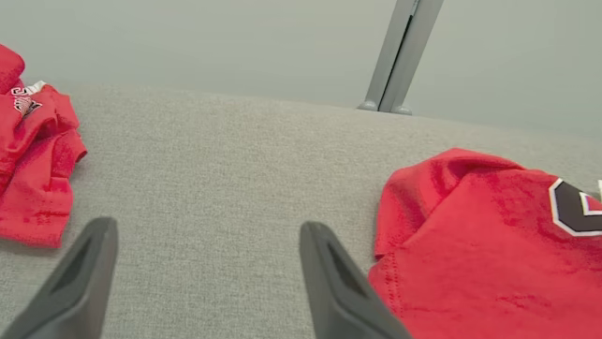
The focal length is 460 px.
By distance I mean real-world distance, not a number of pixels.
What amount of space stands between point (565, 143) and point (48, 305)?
618 millimetres

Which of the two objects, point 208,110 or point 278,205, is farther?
point 208,110

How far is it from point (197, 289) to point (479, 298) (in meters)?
0.17

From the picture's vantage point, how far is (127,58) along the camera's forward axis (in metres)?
0.81

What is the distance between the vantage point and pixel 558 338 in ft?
0.97

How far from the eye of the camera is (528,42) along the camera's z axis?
36.15 inches

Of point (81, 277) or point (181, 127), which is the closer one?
point (81, 277)

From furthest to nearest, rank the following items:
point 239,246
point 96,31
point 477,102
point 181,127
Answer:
point 477,102, point 96,31, point 181,127, point 239,246

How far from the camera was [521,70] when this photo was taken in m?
0.95

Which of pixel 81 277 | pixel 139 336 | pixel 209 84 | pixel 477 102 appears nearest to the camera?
pixel 81 277

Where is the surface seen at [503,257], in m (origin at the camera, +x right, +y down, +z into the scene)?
(0.123, 0.056, 0.312)

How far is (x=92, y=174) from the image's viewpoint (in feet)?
1.07

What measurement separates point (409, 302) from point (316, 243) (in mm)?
200

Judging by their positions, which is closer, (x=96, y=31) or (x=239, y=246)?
(x=239, y=246)

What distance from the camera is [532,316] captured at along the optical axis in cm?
30.1

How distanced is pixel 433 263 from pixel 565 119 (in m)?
0.85

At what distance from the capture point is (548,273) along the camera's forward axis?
12.66 inches

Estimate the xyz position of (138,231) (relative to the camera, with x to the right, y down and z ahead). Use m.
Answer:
(-0.106, 0.040, 0.286)

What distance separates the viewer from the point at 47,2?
2.423 ft

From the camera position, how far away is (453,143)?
0.51m

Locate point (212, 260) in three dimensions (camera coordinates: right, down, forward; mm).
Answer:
(-55, 57, 281)

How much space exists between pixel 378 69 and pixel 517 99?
27.4 centimetres

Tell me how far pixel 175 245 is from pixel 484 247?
193 mm
